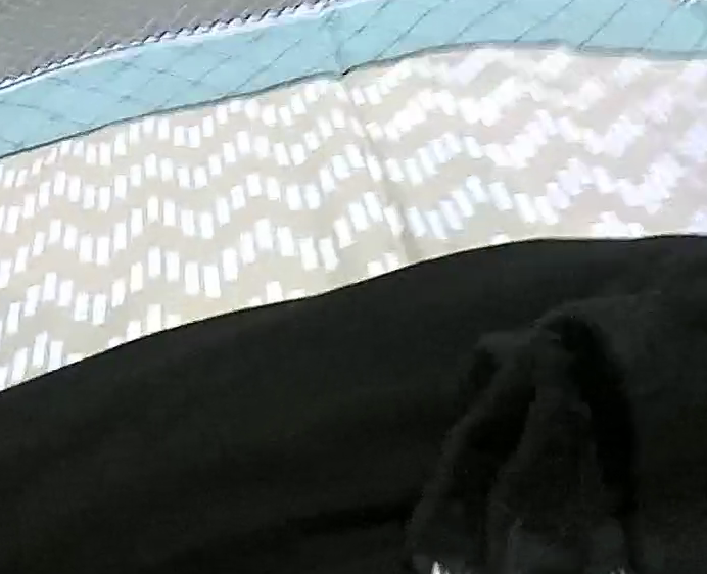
<question>Which object lies further away from the lens, the surface at (8, 25) or the surface at (237, 293)? Tell me briefly.</question>
<answer>The surface at (8, 25) is deeper.</answer>
<question>Which object lies further away from the lens, the surface at (456, 140) or the surface at (574, 530)? Tell me briefly.</question>
<answer>The surface at (456, 140) is deeper.</answer>
<question>Which object lies further away from the lens, the surface at (551, 526) or the surface at (103, 27)? Tell me briefly.</question>
<answer>The surface at (103, 27) is deeper.</answer>
<question>How far is the surface at (277, 543) from me, looking through this camera? I need it in inches. Tell me briefly.</question>
<answer>Roughly 6.0 in.</answer>
